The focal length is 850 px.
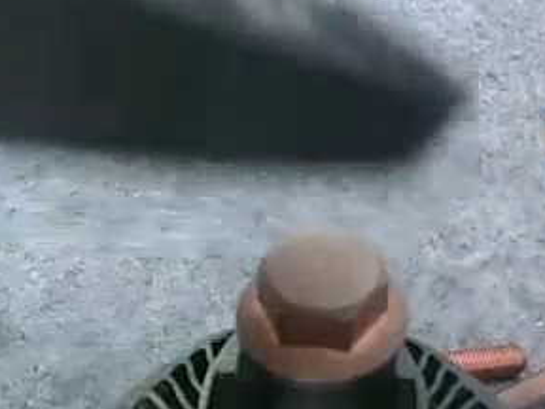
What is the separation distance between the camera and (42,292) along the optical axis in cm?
26.9

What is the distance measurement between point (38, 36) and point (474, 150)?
0.282 metres

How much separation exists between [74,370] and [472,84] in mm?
194

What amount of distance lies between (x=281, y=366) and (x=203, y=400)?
1.1cm

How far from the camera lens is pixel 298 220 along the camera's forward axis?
296 millimetres

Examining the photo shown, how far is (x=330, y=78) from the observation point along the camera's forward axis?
71 millimetres

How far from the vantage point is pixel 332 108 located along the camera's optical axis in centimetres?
7.3

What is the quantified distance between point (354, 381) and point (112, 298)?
172 millimetres

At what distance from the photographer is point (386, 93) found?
0.074m

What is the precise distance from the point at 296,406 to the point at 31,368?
0.160m

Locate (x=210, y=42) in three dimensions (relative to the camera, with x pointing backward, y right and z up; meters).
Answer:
(-0.065, -0.005, 0.012)

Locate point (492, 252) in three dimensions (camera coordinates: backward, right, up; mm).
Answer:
(-297, 78, -17)

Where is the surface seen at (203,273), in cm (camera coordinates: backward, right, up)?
(-27.9, -2.2, -2.2)

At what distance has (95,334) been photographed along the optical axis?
0.262 m

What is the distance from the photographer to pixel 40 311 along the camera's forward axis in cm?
26.5

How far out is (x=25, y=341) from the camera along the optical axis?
259mm

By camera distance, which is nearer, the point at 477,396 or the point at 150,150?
the point at 150,150

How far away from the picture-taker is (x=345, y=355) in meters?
0.108

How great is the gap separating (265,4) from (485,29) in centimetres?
32.1
